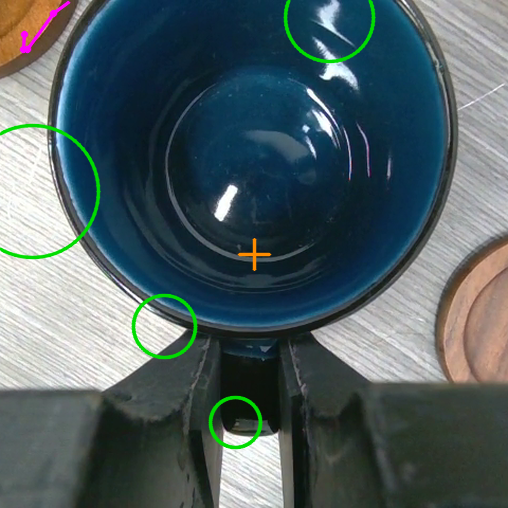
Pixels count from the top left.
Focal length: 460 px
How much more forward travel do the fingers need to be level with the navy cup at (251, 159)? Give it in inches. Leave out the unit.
1.1
